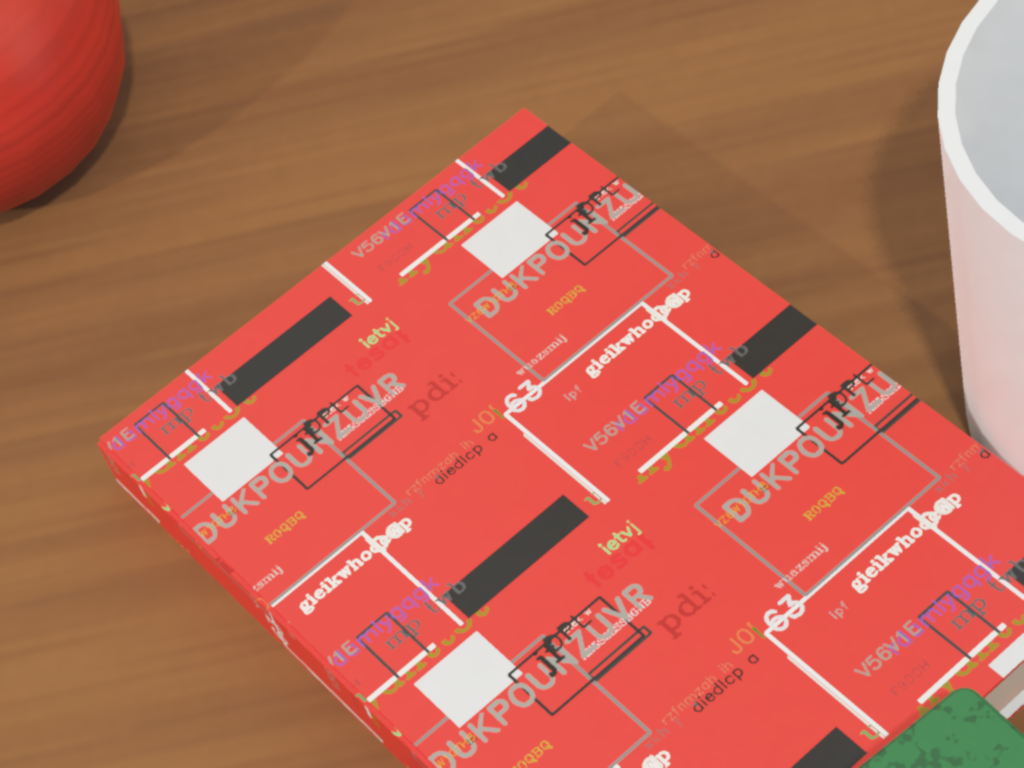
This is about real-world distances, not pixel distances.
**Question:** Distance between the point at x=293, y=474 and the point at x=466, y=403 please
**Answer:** 39 millimeters

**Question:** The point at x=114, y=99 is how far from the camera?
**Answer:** 623 millimeters

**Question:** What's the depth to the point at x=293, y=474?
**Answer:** 557 millimeters

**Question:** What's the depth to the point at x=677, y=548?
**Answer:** 528 millimeters

